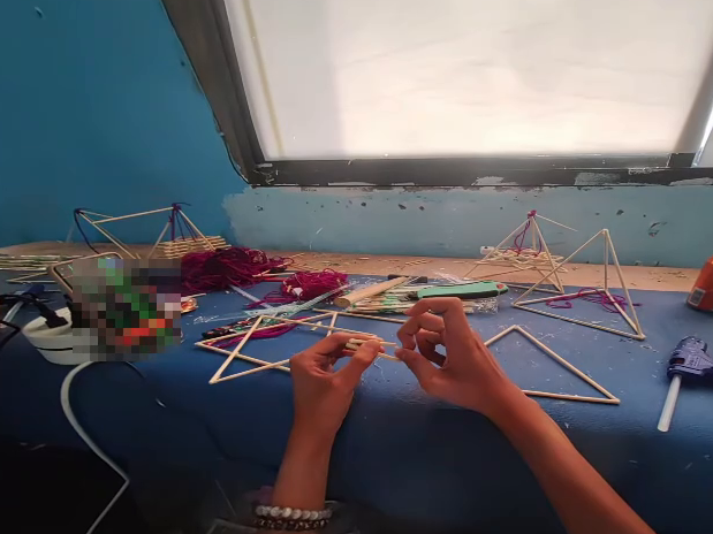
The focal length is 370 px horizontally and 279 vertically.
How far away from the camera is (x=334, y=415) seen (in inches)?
12.27

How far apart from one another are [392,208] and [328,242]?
222 mm

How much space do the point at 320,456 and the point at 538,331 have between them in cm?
33.3

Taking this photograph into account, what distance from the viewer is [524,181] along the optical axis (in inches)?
30.82

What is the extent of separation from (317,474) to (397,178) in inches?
31.02

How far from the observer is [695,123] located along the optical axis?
624 mm

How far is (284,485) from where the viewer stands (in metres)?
0.28

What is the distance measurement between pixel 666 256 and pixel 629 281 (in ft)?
0.72

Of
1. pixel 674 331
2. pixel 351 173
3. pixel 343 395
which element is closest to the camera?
pixel 343 395

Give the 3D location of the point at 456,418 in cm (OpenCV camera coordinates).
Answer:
(10.5, 21.4, 35.6)

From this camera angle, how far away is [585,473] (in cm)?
22.8

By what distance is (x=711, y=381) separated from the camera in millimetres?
290

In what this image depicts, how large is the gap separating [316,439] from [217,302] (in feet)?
1.42

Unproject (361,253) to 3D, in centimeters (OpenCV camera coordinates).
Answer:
(1.9, -4.6, 101.1)

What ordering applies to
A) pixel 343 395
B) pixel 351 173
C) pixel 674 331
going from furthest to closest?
pixel 351 173
pixel 674 331
pixel 343 395

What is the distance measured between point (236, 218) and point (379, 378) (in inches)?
34.06

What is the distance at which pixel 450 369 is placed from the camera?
275 mm

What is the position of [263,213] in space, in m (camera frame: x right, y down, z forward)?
(-0.237, -0.184, 1.079)

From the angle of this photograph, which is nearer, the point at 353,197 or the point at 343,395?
the point at 343,395

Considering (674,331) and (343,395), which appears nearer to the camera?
(343,395)

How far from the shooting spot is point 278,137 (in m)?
0.96

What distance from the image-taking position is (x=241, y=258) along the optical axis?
0.81 meters

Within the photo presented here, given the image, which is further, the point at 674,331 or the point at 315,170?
the point at 315,170
